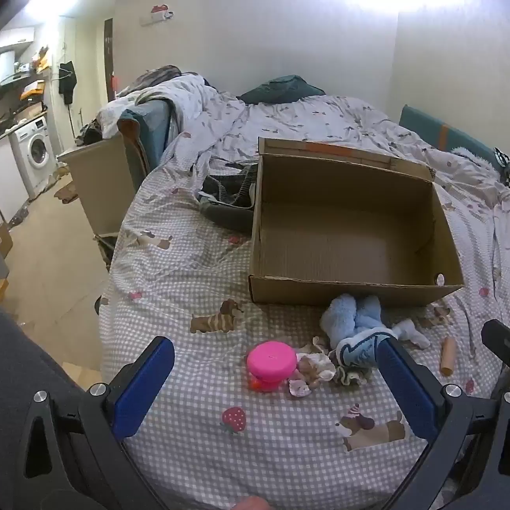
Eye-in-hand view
**Report the depth value at the tan tube. A rough figure will do.**
approx. 0.24 meters

**Does the pink round toy at x=272, y=363 surpass 0.02 meters in width?**
yes

**Is the light blue plush toy at x=357, y=326 nearer to the camera than the rumpled duvet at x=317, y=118, or the other way round?**
the light blue plush toy

**Which of the white sock and the pink round toy at x=272, y=363 is the camera farther from?**
the white sock

**how far the tan tube at x=448, y=355 from the light blue plush toy at x=357, y=326
A rough figure will do.**
approx. 0.14 meters

